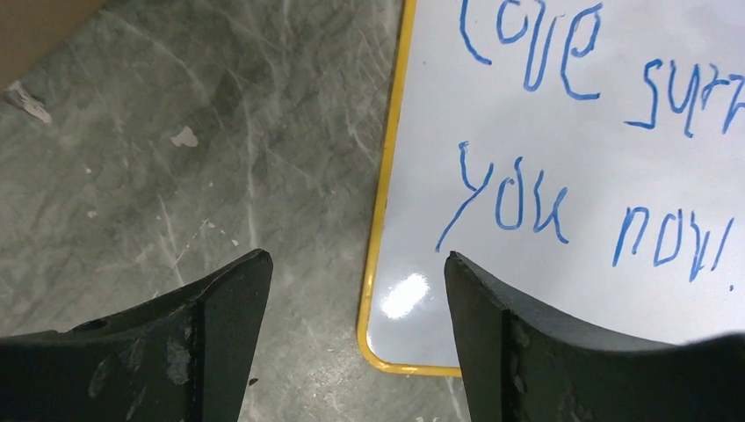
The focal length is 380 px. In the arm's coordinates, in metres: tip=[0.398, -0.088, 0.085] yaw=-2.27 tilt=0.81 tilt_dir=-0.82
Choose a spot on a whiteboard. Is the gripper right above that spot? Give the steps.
Whiteboard: at (565, 157)
Spot straight below the gripper: (345, 233)
Error right in the picture ≈ 0.134 m
Error up in the picture ≈ 0.045 m
Picture right, in the arm's axes = (cos(yaw), sin(yaw)) = (cos(-2.27), sin(-2.27)) = (-0.644, -0.765)
Picture up, in the arm's axes = (-sin(yaw), cos(yaw)) = (0.765, -0.644)
Move = error right * picture right + error up * picture up = 0.134 * (-0.644, -0.765) + 0.045 * (0.765, -0.644) = (-0.052, -0.131) m
New position = tip + move = (0.398, -0.088) + (-0.052, -0.131) = (0.346, -0.219) m
Length of the move = sqrt((-0.052)^2 + (-0.131)^2) = 0.141 m
Lined up (within 0.02 m)? 0.141 >= 0.02, so no
